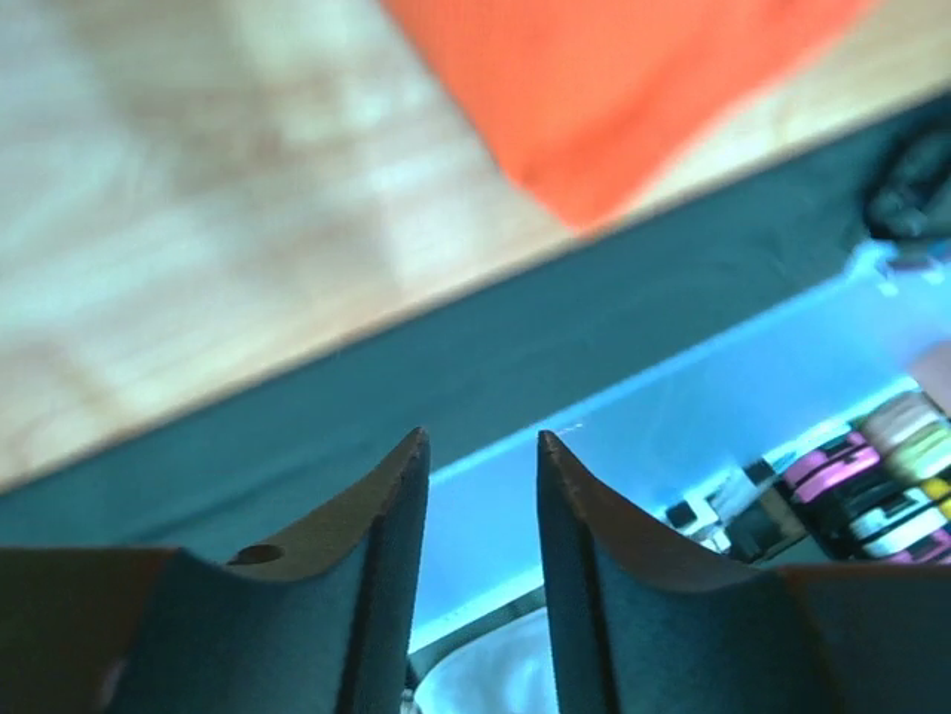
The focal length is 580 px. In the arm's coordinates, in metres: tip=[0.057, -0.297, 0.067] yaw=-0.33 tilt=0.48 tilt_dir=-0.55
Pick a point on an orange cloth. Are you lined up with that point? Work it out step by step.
Orange cloth: at (583, 92)
Spot straight below the gripper: (398, 292)
Offset right in the picture ≈ 0.055 m
Offset up in the picture ≈ 0.054 m
Picture right, in the arm's axes = (cos(yaw), sin(yaw)) = (cos(-0.33), sin(-0.33)) = (0.946, -0.324)
Picture up, in the arm's axes = (-sin(yaw), cos(yaw)) = (0.324, 0.946)
Move = offset right · picture right + offset up · picture up = 0.055 · (0.946, -0.324) + 0.054 · (0.324, 0.946) = (0.070, 0.033) m
Goal = tip + move = (0.057, -0.297) + (0.070, 0.033) = (0.127, -0.264) m
Distance to move = √(0.070² + 0.033²) = 0.077 m
Lined up (within 0.02 m)? 0.077 ≥ 0.02, so no
